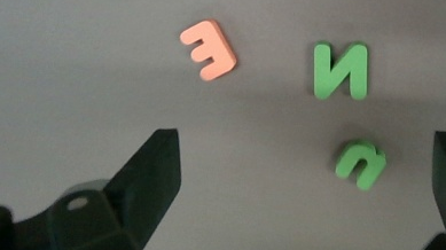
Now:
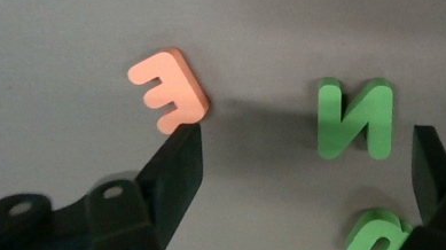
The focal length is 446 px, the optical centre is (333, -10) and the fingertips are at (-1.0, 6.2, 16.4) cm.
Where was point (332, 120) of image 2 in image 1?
[324, 71]
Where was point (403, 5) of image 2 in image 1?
out of view
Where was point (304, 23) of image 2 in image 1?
[304, 1]
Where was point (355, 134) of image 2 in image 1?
[341, 81]
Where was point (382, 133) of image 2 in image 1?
[360, 80]
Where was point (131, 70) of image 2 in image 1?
[182, 34]
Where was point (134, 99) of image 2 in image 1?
[183, 55]
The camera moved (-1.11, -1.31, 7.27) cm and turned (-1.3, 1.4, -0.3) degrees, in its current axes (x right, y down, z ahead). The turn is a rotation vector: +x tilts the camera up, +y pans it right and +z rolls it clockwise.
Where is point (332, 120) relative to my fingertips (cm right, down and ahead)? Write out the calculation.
Match in image 1: (324, 71)
Lens distortion: small
Without the rotation = (324, 71) rotated by (1.3, -1.4, 0.3) degrees = (313, 61)
Parallax in y = 61 − 120 = -59 px
Pixels from centre = 61 − (-10) = 71 px
Depth = (focal length × move down − pixels from centre × move ahead) / parallax = (446 × (-1.31) − 71 × 7.27) / (-59) = (-584.26 − 516.17) / (-59) = -1100.43 / (-59) = 18.7 cm
Right of the camera = (x − centre x) × depth / focal length = (332 − 333) × 18.7 / 446 = 0.0 cm
Down from the camera = (y − centre y) × depth / focal length = (120 − (-10)) × 18.7 / 446 = 5.5 cm
Offset = (right, down, depth) − fingertips = (0.0, 5.5, 18.7) − (-1.0, 6.2, 16.4) = (1.0, -0.7, 2.3) cm
Between the fingers? no
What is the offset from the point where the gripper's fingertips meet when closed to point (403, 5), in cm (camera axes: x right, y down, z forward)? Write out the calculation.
Match in image 1: out of view, so can't triangulate
Depth ≈ 18.0 cm
Right of the camera = (x − centre x) × depth / focal length = (403 − 333) × 18.0 / 446 = 2.8 cm
Down from the camera = (y − centre y) × depth / focal length = (5 − (-10)) × 18.0 / 446 = 0.6 cm
Offset = (right, down, depth) − fingertips = (2.8, 0.6, 18.0) − (-1.0, 6.2, 16.4) = (3.8, -5.6, 1.6) cm
Between the fingers? no
